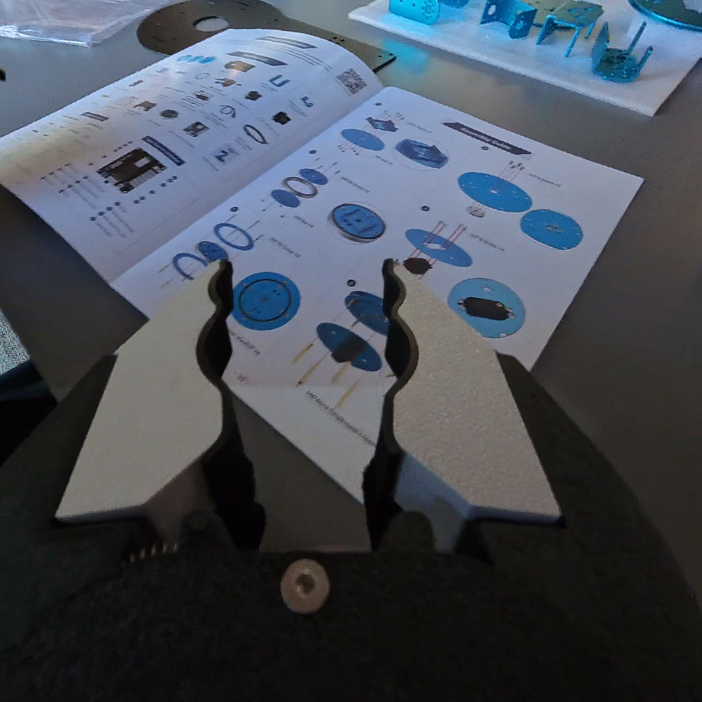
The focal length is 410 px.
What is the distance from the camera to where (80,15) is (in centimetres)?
39.3

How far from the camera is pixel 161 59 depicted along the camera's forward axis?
1.169 ft

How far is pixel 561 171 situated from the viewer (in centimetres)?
28.8

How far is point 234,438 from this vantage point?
79mm

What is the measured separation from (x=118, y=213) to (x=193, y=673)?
259mm

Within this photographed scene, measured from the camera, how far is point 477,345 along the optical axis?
99mm

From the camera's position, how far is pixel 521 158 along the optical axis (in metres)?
0.294

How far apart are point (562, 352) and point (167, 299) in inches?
8.29

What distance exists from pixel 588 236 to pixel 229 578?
10.95 inches

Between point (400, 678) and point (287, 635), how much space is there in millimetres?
12

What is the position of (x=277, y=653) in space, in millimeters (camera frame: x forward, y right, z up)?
(48, -8, -32)

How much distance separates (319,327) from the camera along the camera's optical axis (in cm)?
21.5

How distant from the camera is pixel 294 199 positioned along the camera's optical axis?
0.261 meters

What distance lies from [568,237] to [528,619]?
0.831 feet

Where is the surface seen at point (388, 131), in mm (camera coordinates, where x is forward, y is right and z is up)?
(305, 29, 175)

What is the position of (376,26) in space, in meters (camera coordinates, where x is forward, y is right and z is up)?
(0.400, 0.027, 0.350)

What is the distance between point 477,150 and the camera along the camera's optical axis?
0.297 metres
